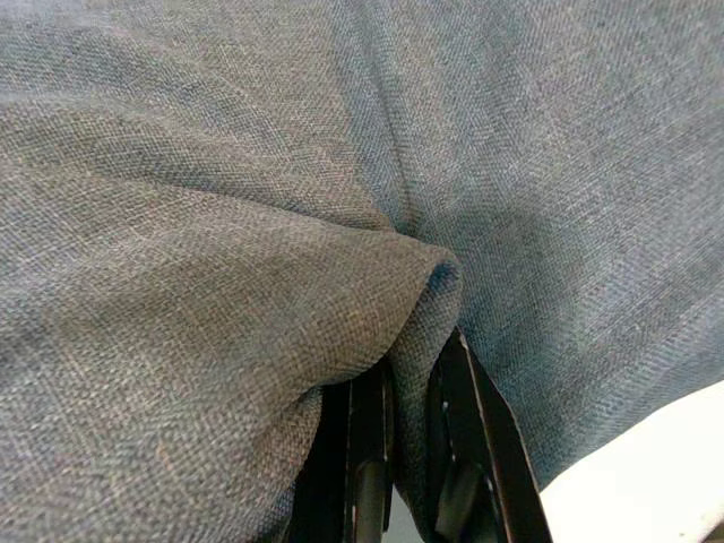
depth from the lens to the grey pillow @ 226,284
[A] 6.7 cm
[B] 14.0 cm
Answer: [A]
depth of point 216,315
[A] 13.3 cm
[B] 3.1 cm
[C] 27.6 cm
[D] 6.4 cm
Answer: [D]
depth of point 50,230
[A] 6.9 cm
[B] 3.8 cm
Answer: [A]
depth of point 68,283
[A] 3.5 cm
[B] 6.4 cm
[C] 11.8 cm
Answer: [B]
